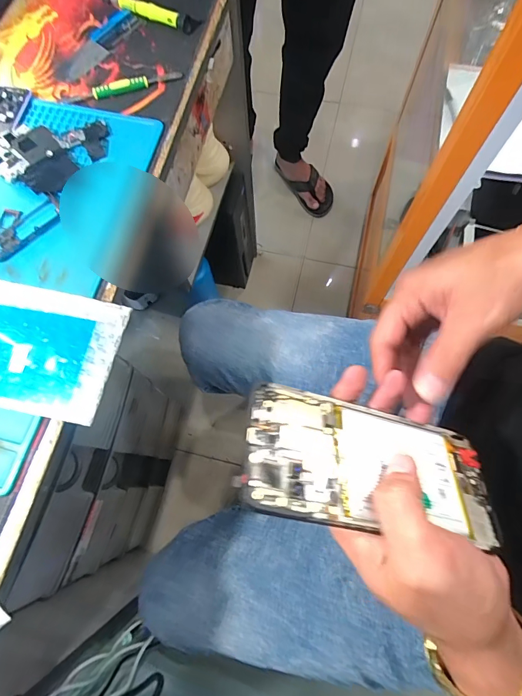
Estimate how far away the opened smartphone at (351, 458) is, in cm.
21.8
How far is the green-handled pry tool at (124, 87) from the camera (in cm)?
37.4
